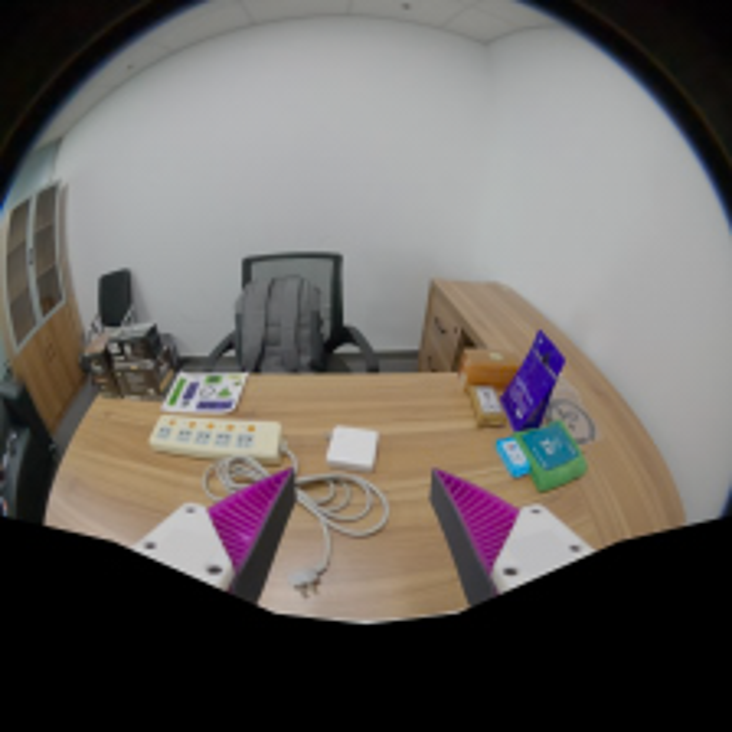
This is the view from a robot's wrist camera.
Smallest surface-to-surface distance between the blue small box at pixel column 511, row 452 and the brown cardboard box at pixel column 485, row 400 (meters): 0.05
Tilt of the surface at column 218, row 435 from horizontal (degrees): 1
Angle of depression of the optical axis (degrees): 36
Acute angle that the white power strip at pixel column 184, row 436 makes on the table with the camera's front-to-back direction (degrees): 83
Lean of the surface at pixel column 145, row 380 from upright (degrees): 3
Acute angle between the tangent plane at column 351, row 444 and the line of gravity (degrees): 89
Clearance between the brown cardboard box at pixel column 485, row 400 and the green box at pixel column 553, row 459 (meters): 0.05
